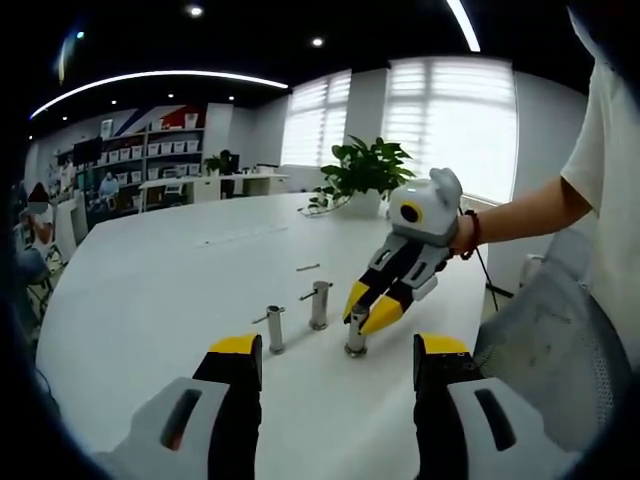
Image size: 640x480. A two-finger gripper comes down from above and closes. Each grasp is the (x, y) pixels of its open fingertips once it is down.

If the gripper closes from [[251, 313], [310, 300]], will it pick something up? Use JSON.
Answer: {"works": false, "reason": "misses"}

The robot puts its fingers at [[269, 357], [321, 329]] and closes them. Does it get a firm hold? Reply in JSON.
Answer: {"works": false, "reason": "misses"}

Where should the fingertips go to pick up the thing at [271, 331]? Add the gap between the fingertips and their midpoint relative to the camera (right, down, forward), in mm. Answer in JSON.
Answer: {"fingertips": [[233, 344], [303, 320]], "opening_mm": 84, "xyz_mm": [-68, 94, 203]}

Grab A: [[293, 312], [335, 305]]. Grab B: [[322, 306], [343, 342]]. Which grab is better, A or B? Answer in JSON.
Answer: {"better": "A", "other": "finger_hits_object"}

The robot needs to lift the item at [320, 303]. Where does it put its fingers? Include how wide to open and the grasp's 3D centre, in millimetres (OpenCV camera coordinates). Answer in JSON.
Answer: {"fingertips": [[307, 291], [330, 320]], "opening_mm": 64, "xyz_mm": [-21, 77, 257]}

